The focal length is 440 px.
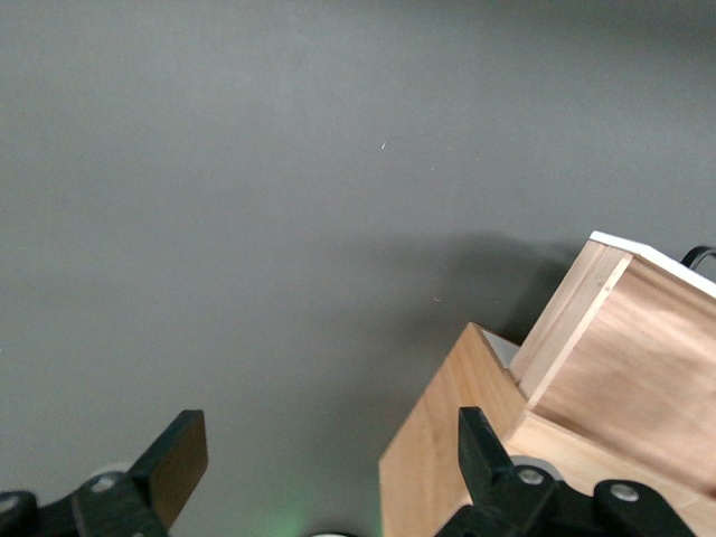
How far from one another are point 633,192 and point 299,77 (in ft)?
1.396

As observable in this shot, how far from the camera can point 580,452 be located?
0.386 meters

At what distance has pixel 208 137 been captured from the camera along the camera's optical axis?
0.512m

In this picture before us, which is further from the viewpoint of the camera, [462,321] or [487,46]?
[462,321]

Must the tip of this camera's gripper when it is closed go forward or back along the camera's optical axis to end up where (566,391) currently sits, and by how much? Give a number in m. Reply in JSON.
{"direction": "forward", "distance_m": 0.311}

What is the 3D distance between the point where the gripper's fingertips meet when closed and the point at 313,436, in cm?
51.0

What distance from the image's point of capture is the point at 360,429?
633mm

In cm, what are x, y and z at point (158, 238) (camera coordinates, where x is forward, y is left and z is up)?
(55.0, 25.9, 4.4)

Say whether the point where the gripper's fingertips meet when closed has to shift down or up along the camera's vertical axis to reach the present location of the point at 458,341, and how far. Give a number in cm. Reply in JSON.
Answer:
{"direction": "down", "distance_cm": 3.0}

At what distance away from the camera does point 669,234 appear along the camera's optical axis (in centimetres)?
54.2

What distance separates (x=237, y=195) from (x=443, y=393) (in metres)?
0.358

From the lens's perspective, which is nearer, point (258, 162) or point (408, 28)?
point (408, 28)

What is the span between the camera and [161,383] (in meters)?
0.612

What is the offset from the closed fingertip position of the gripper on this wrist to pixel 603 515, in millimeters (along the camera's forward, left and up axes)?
(-70, -64, 9)

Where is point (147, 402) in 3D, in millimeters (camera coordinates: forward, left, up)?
(622, 310, -186)

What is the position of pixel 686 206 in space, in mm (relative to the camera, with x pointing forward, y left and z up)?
(532, -402, 83)

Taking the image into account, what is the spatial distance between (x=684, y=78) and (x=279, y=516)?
80.9 centimetres

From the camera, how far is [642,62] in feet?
1.594

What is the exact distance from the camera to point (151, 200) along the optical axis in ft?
1.756

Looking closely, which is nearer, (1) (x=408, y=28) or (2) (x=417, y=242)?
(1) (x=408, y=28)

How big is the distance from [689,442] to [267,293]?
52.6cm

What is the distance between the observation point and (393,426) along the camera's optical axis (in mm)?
632

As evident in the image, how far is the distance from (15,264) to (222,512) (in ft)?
1.544

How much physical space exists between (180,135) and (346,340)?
1.081 feet

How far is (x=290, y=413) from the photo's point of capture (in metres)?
0.626
